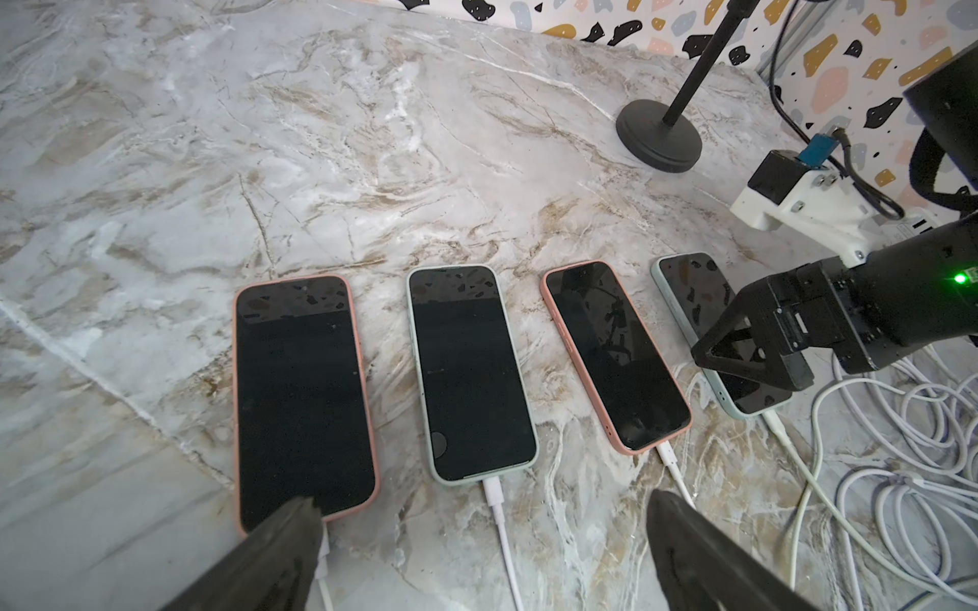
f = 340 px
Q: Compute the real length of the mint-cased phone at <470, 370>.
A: 14.6 cm.
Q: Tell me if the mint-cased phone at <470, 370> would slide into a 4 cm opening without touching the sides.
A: Nope.
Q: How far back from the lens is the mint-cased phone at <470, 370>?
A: 24.0 cm.
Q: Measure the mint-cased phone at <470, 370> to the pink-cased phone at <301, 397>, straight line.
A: 10.6 cm.
